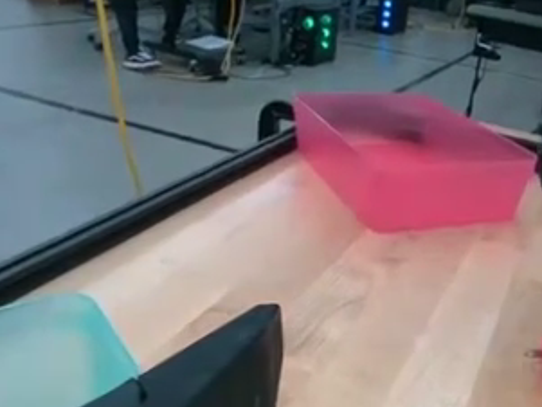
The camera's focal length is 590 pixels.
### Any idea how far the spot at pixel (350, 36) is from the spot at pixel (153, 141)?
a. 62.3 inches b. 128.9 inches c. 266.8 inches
b. 128.9 inches

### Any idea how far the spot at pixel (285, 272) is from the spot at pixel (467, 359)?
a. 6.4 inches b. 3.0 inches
a. 6.4 inches

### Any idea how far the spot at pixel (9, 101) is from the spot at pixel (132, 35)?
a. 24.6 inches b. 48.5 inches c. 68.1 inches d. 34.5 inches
b. 48.5 inches

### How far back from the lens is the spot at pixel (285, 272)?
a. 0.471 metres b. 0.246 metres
a. 0.471 metres

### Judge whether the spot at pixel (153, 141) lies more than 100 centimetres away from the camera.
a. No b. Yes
b. Yes

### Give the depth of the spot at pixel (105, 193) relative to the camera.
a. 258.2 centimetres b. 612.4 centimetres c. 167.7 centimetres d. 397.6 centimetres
a. 258.2 centimetres

